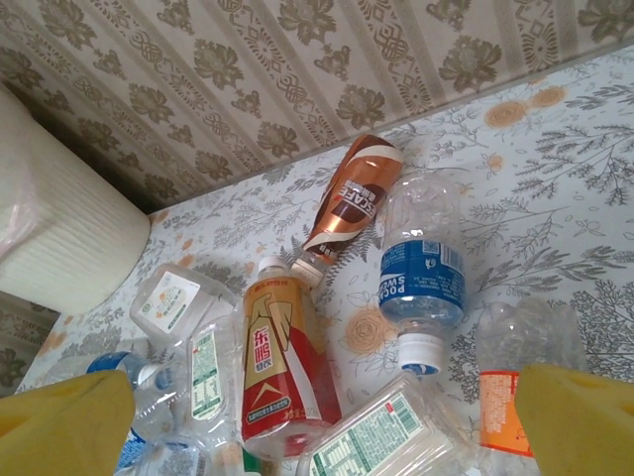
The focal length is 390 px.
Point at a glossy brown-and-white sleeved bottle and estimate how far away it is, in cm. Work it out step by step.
Pixel: (349, 198)
Edge pixels: (322, 197), (368, 225)
Size in the image = √((368 - 322)² + (225 - 197)²) = 54 px
Real size ≈ 5.4 cm
Depth = focal length · real size / size in the image = 390 · 5.4 / 54 = 39.0 cm
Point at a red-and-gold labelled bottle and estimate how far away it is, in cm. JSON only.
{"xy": [278, 368], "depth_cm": 28.7}
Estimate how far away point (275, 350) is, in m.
0.299
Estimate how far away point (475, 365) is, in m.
0.278
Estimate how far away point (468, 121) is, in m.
0.425
